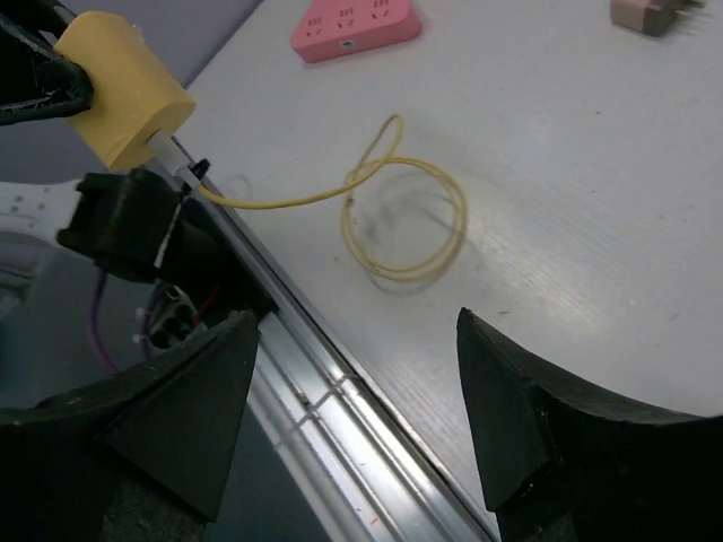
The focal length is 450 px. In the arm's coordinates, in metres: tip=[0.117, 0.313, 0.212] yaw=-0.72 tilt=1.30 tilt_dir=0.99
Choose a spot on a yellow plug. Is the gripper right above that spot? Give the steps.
Yellow plug: pixel (139, 101)
Where the gripper would land: (493, 393)
Offset right in the picture: about -0.070 m
Offset up in the picture: about 0.084 m
Picture right, in the arm's axes = (cos(yaw), sin(yaw)) = (cos(-0.72), sin(-0.72)) = (0.752, -0.659)
Picture up, in the arm's axes = (-sin(yaw), cos(yaw)) = (0.659, 0.752)
Move = offset right * picture right + offset up * picture up = -0.070 * (0.752, -0.659) + 0.084 * (0.659, 0.752) = (0.003, 0.109) m
Goal = tip + move = (0.117, 0.313) + (0.003, 0.109) = (0.120, 0.422) m
Distance to move = sqrt(0.003^2 + 0.109^2) = 0.109 m
Lined up (within 0.02 m)? 0.109 >= 0.02, so no
